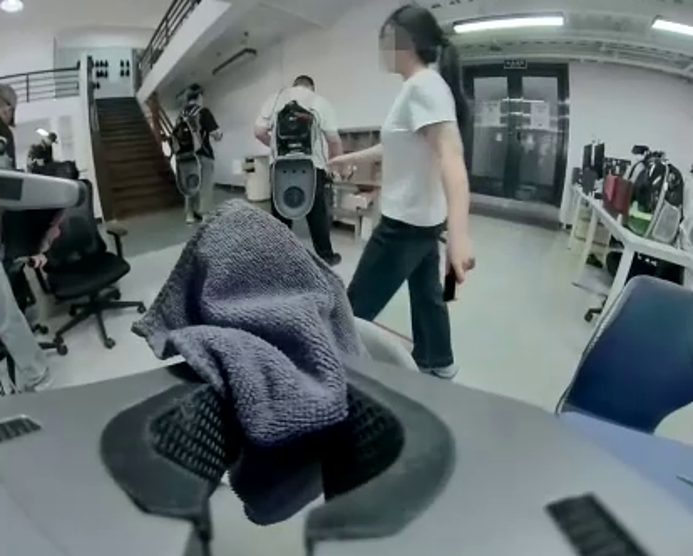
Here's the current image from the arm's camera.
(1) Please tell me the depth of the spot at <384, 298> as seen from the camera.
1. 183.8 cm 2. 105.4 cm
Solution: 2
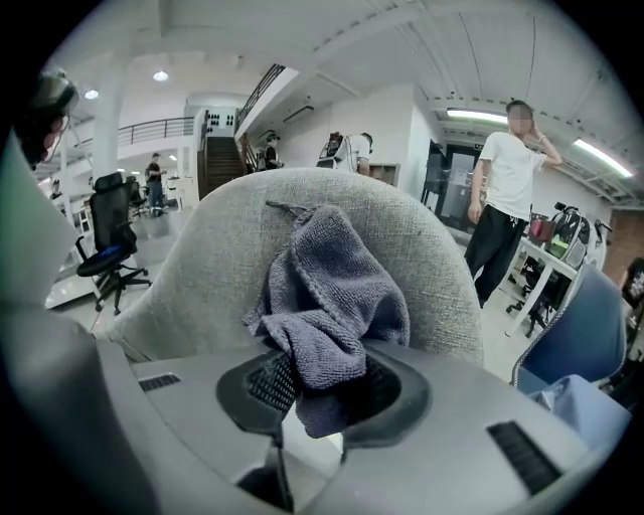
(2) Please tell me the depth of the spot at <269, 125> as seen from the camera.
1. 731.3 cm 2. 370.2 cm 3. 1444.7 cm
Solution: 2
